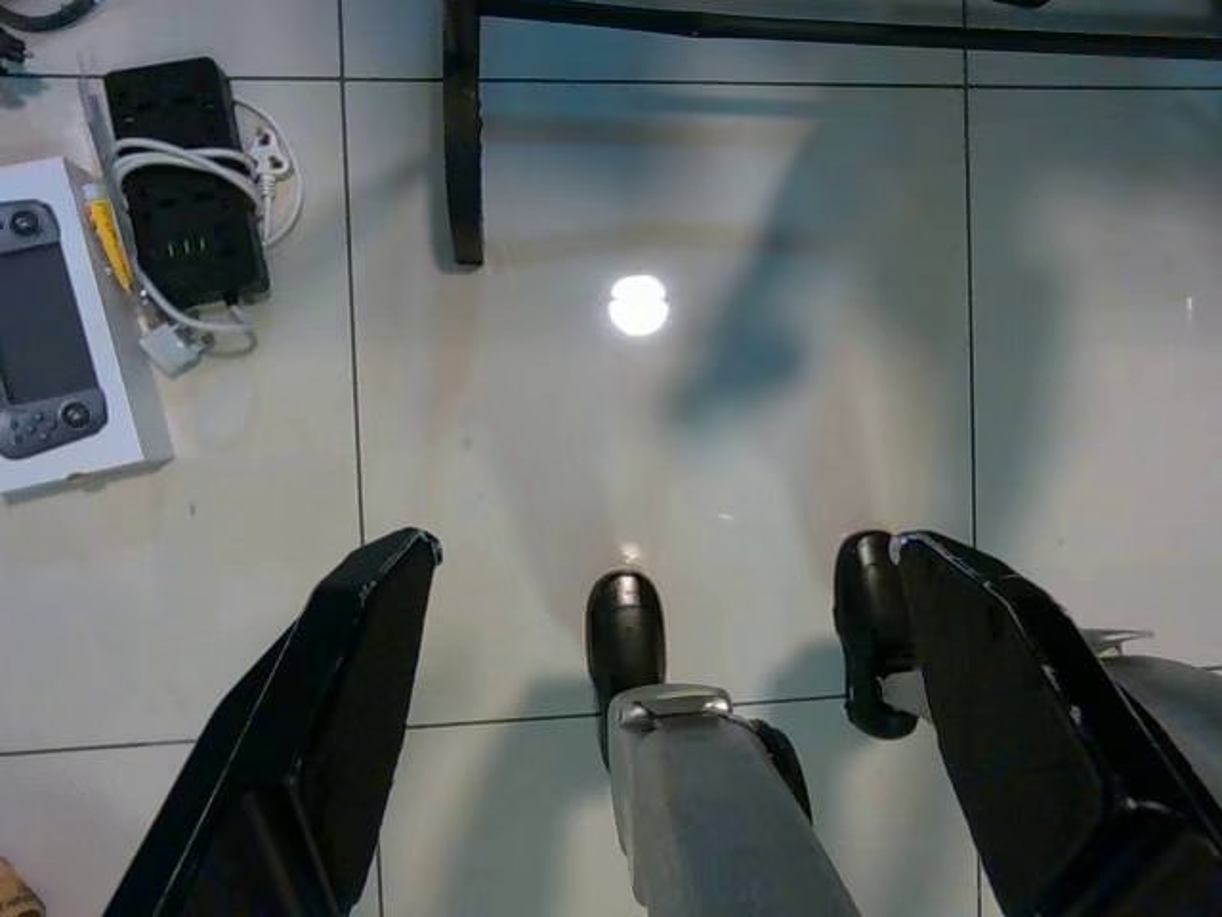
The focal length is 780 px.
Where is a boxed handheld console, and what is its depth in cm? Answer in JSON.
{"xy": [83, 415], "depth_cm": 54.0}
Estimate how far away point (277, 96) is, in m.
0.59
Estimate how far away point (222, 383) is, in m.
0.60
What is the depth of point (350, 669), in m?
0.08
